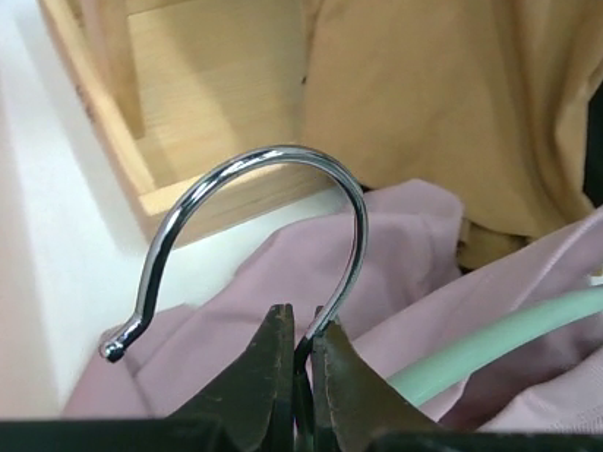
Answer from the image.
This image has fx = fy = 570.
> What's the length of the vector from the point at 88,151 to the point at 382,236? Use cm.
22.6 cm.
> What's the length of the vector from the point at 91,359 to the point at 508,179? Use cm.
29.3 cm.
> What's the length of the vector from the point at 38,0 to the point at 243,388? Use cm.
44.3 cm.
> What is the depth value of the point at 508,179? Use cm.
39.3 cm.
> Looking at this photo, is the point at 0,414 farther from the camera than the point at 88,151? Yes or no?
No.
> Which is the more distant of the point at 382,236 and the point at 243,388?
The point at 382,236.
